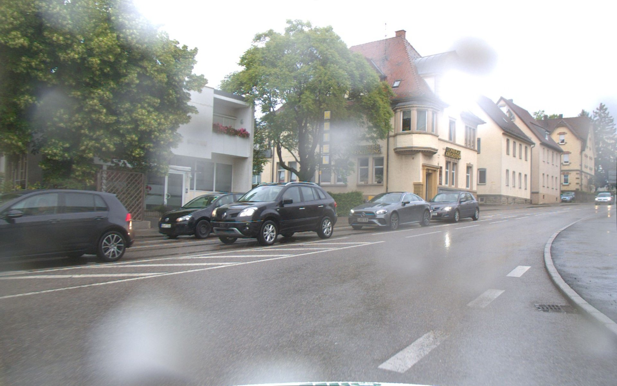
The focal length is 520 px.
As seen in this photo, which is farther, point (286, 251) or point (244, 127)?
point (244, 127)

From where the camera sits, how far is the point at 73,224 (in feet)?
32.9

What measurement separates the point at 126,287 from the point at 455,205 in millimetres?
19752

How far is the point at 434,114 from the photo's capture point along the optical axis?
129ft

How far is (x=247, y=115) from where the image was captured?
33182 millimetres

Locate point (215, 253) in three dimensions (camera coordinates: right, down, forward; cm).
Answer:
(-221, 136, 1170)

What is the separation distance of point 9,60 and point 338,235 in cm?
1231

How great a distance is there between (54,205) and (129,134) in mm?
9022

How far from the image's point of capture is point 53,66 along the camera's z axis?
18.4 meters

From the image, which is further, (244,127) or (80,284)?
(244,127)

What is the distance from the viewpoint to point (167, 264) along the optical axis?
32.3 ft

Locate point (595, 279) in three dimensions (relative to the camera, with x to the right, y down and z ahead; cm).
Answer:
(444, 135, 817)

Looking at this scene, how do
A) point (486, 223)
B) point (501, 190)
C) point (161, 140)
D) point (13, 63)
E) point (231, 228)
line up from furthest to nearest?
point (501, 190), point (486, 223), point (161, 140), point (13, 63), point (231, 228)

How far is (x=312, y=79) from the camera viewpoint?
101 feet

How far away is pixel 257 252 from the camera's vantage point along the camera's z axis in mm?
11882

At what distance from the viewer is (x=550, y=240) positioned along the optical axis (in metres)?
14.3

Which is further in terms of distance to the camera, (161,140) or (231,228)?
(161,140)

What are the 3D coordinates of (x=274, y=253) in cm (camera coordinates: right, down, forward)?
(-87, 137, 1163)

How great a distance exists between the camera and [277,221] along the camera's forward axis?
1439cm

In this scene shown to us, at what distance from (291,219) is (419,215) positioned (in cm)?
852

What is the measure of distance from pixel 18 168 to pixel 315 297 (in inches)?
977

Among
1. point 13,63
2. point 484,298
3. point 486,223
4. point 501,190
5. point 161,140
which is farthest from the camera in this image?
point 501,190

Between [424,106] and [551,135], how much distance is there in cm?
4091
